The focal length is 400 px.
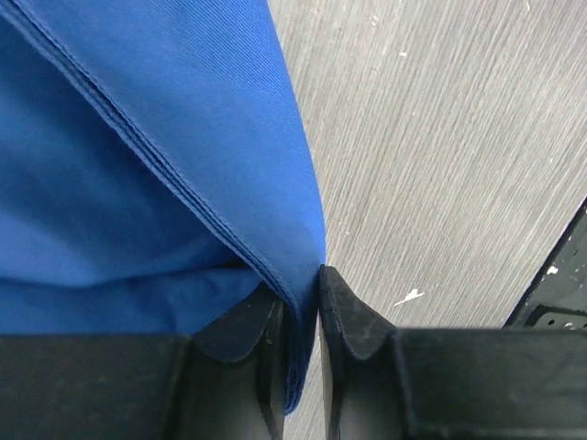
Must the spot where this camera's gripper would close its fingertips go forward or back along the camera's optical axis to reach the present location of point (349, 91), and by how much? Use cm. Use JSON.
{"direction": "forward", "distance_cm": 5.9}

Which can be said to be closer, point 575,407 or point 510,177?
point 575,407

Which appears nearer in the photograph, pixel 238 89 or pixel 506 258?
pixel 238 89

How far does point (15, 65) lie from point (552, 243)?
340 millimetres

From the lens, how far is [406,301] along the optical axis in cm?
28.8

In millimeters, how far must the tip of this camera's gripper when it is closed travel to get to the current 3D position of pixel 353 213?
103

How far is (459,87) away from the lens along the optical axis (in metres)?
0.218

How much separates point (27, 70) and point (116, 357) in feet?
0.573

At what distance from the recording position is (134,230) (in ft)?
0.651

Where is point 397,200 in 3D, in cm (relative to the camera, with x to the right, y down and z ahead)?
(6.6, -1.2, 24.6)

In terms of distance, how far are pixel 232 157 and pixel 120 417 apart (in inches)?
3.92

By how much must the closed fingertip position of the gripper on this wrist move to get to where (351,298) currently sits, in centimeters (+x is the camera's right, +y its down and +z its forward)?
(1.1, 0.2, -4.4)

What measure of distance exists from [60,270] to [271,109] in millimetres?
134

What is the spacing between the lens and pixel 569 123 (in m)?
0.241

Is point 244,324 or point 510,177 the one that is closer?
point 244,324

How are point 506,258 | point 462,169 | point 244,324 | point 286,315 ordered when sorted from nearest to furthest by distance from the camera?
1. point 244,324
2. point 286,315
3. point 462,169
4. point 506,258

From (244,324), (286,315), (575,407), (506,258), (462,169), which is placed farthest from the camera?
(506,258)

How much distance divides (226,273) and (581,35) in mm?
239

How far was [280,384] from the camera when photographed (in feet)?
0.332

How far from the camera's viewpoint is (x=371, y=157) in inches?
9.00

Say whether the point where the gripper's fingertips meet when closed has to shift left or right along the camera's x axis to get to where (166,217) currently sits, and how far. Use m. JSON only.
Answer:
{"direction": "left", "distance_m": 0.067}

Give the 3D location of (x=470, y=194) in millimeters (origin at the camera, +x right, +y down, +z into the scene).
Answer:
(116, -16, 254)

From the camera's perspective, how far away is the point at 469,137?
23.3cm

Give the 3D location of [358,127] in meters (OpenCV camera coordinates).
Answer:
(0.036, -0.051, 0.218)

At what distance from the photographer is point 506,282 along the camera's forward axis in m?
0.299

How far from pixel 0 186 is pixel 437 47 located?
220 millimetres

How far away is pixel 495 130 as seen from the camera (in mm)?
234
